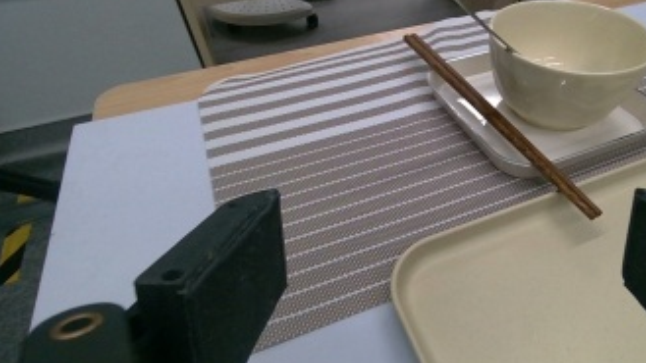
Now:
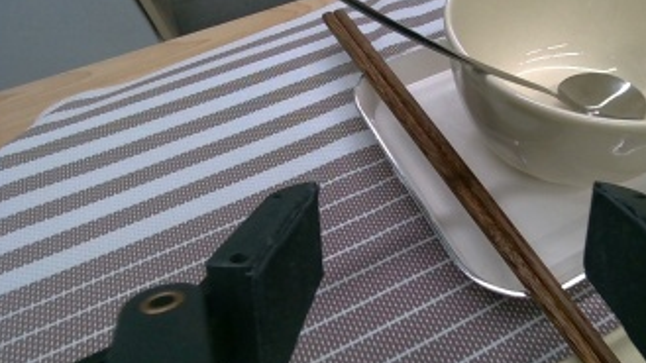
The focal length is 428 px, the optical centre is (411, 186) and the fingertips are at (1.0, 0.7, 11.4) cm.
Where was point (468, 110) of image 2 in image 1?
[499, 84]
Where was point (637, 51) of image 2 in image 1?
[596, 62]
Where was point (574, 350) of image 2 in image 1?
[560, 191]
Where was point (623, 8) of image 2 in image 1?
[587, 37]
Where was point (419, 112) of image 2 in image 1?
[468, 85]
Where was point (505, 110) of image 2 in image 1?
[523, 72]
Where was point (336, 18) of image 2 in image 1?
[414, 39]
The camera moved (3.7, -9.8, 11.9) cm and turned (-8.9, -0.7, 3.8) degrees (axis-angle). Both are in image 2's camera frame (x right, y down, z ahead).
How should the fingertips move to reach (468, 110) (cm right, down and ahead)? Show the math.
In image 1: (499, 84)
Lens distortion: small
With the camera's turn undone = (499, 84) rotated by (8.9, 0.7, -3.8) degrees = (500, 4)
Parallax in y = 4 - 110 = -106 px
Pixels from centre = 4 - 186 = -182 px
Depth = (focal length * move down - pixels from centre * move ahead) / parallax = (428 * (-9.8) - (-182) * 11.9) / (-106) = (-4194.4 - (-2165.8)) / (-106) = -2028.6 / (-106) = 19.1 cm
Right of the camera = (x - centre x) * depth / focal length = (468 - 411) * 19.1 / 428 = 2.5 cm
Down from the camera = (y - centre y) * depth / focal length = (110 - 186) * 19.1 / 428 = -3.4 cm
Offset = (right, down, depth) - fingertips = (2.5, -3.4, 19.1) - (1.0, 0.7, 11.4) = (1.5, -4.1, 7.7) cm
Would the fingertips close on that exact spot? no
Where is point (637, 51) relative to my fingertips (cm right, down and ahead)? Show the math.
In image 1: (596, 62)
Lens distortion: small
With the camera's turn undone = (596, 62) rotated by (8.9, 0.7, -3.8) degrees = (603, -28)
Parallax in y = -28 - 51 = -79 px
Pixels from centre = -28 - 186 = -214 px
Depth = (focal length * move down - pixels from centre * move ahead) / parallax = (428 * (-9.8) - (-214) * 11.9) / (-79) = (-4194.4 - (-2546.6)) / (-79) = -1647.8 / (-79) = 20.9 cm
Right of the camera = (x - centre x) * depth / focal length = (637 - 411) * 20.9 / 428 = 11.0 cm
Down from the camera = (y - centre y) * depth / focal length = (51 - 186) * 20.9 / 428 = -6.6 cm
Offset = (right, down, depth) - fingertips = (11.0, -6.6, 20.9) - (1.0, 0.7, 11.4) = (10.0, -7.3, 9.5) cm
Would the fingertips close on that exact spot? no
